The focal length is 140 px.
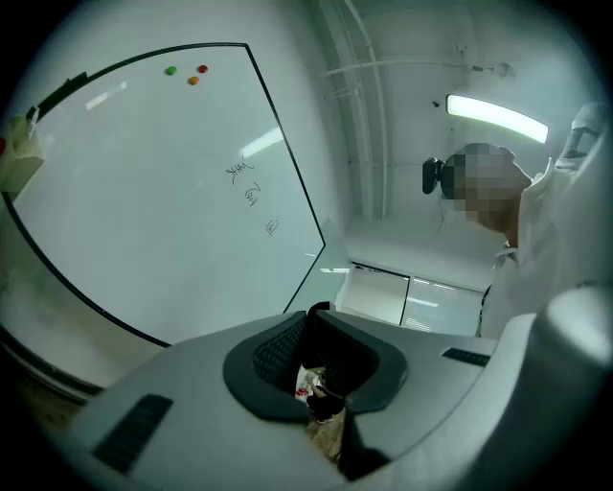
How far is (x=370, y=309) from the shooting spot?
75.32 inches

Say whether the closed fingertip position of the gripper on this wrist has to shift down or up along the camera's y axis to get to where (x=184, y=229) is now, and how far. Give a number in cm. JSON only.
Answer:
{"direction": "up", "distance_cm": 9.2}

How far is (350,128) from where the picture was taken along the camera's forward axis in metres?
1.766

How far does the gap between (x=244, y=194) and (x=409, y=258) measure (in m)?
2.449

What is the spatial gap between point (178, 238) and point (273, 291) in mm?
474

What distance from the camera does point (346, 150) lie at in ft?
6.639

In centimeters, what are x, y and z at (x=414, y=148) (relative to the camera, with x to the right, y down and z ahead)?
(151.3, -137.3, 157.8)

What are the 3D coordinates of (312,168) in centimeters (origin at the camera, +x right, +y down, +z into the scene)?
(4.1, -78.4, 140.3)

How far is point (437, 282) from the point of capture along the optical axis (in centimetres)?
165.8

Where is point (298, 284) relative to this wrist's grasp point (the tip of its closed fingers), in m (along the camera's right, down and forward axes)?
(-0.071, 0.192, 0.739)

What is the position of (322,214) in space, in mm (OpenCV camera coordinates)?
(166, -360, 1746)

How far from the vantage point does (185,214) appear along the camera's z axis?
326mm

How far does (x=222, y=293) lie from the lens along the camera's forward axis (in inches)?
17.90

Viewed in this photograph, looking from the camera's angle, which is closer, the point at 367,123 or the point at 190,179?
the point at 190,179

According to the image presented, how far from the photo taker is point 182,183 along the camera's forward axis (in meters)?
0.302

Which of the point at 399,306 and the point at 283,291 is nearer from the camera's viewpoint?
the point at 283,291

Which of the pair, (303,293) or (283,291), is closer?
(283,291)

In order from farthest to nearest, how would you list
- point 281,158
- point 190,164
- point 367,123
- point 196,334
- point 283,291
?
point 367,123, point 283,291, point 281,158, point 196,334, point 190,164

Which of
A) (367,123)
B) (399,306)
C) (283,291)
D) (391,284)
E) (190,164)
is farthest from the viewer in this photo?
(391,284)

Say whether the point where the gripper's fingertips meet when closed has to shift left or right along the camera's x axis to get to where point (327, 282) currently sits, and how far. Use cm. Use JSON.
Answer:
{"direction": "right", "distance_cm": 19.9}

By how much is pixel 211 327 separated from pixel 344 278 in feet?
6.180

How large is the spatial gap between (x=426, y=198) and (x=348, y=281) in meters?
1.955

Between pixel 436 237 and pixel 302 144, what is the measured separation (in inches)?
100.87

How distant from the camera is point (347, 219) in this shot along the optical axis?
2.628 meters

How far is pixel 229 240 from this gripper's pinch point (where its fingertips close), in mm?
448

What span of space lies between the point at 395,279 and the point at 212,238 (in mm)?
2353

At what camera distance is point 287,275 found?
753mm
